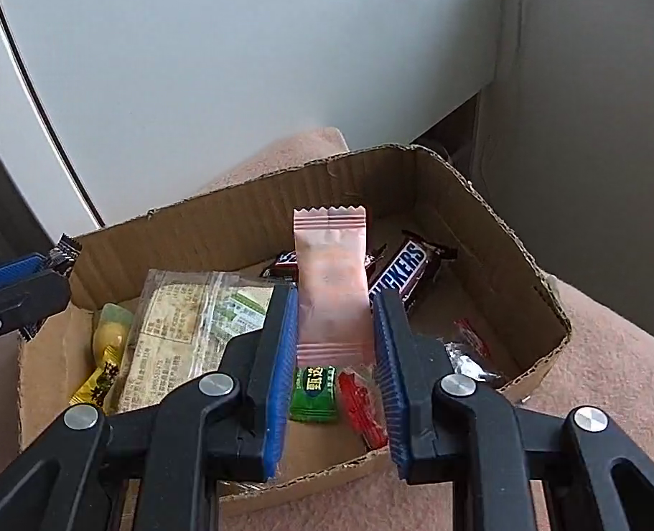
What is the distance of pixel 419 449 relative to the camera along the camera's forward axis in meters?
0.07

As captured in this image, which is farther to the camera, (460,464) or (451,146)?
(451,146)

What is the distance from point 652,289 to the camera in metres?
0.64

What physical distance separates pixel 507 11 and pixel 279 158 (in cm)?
46.8

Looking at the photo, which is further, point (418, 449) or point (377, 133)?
point (377, 133)

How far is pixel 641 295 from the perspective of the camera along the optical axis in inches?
26.02

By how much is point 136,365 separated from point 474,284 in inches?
7.74

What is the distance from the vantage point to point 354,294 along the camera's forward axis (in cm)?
12.3

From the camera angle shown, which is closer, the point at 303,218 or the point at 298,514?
the point at 303,218

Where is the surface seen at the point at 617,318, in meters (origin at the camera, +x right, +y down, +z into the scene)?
(0.187, 0.043, 0.243)

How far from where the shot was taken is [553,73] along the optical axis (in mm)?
564

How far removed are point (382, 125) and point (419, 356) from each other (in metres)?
0.47

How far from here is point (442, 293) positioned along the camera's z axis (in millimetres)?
268

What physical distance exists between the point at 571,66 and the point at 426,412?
0.65 metres

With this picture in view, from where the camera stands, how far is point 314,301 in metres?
0.12

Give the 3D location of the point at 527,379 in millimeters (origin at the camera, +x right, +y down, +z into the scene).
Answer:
(85, 52, 174)

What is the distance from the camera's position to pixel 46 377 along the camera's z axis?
20.6 centimetres

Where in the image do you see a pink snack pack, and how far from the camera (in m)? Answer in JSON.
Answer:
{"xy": [332, 285], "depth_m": 0.124}
